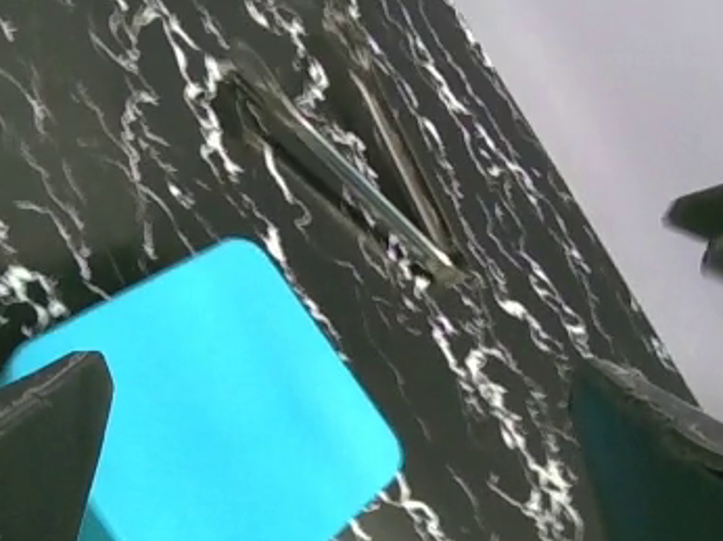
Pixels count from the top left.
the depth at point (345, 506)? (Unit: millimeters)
Around 476 mm.
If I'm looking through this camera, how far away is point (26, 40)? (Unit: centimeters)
It's 57.6 cm away.
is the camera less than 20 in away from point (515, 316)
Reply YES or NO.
NO.
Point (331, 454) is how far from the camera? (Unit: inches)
Close to 19.1 in.
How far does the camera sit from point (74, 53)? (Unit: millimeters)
Point (74, 53) sits about 594 mm away.
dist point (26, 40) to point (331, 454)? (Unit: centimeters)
About 36.3 cm.
